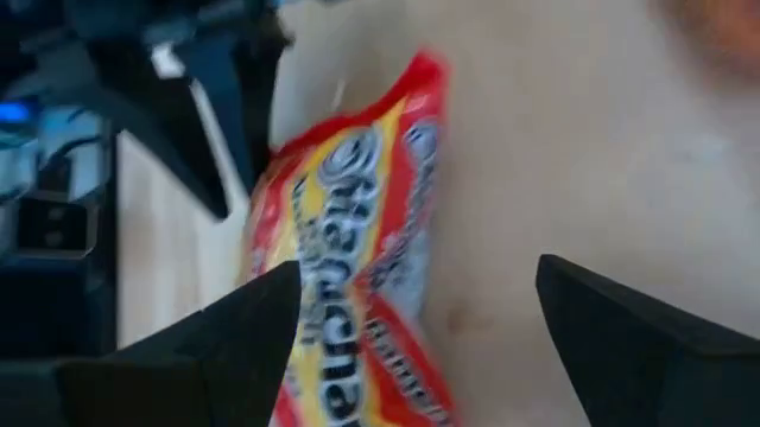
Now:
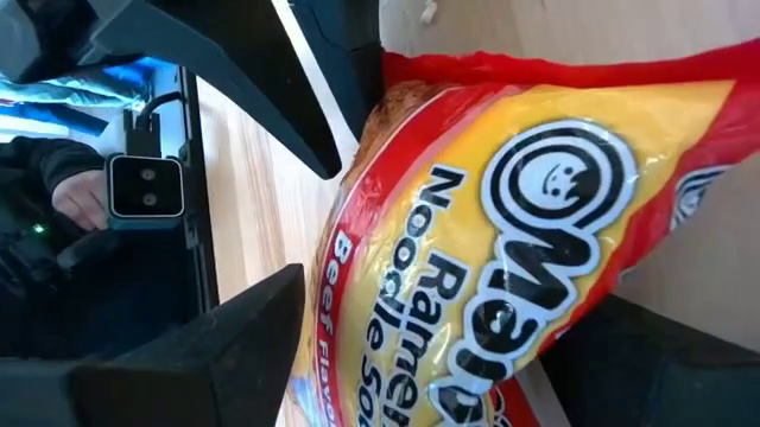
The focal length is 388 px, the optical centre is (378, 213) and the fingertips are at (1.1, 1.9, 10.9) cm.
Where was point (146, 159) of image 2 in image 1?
[54, 201]
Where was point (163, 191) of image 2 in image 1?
[69, 230]
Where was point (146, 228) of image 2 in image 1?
[46, 265]
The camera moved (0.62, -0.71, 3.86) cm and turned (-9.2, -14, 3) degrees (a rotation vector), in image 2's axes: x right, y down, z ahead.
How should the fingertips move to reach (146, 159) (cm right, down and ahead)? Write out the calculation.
In image 1: (54, 201)
Lens distortion: small
Corrected for the turn = (54, 201) rotated by (9.2, 14, -3) degrees = (185, 157)
Disparity in x = 185 - 146 = 39 px
Pixels from centre = 185 - 378 = -193 px
Depth = (focal length * move right - pixels from centre * move ahead) / disparity = (388 * 0.62 - (-193) * 3.86) / 39 = (240.56 - (-744.98)) / 39 = 985.54 / 39 = 25.3 cm
Right of the camera ~ -15.3 cm
Down from the camera ~ -3.6 cm
From the fingertips = (right, down, depth) - fingertips = (-15.3, -3.6, 25.3) - (1.1, 1.9, 10.9) = (-16.4, -5.5, 14.4) cm
Between the fingers? no
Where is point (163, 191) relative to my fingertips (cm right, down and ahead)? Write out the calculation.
In image 1: (69, 230)
Lens distortion: small
Corrected for the turn = (69, 230) rotated by (9.2, 14, -3) degrees = (200, 181)
Disparity in x = 200 - 163 = 37 px
Pixels from centre = 200 - 378 = -178 px
Depth = (focal length * move right - pixels from centre * move ahead) / disparity = (388 * 0.62 - (-178) * 3.86) / 37 = (240.56 - (-687.08)) / 37 = 927.64 / 37 = 25.1 cm
Right of the camera ~ -14.1 cm
Down from the camera ~ -1.5 cm
From the fingertips = (right, down, depth) - fingertips = (-14.1, -1.5, 25.1) - (1.1, 1.9, 10.9) = (-15.2, -3.4, 14.2) cm
Between the fingers? no
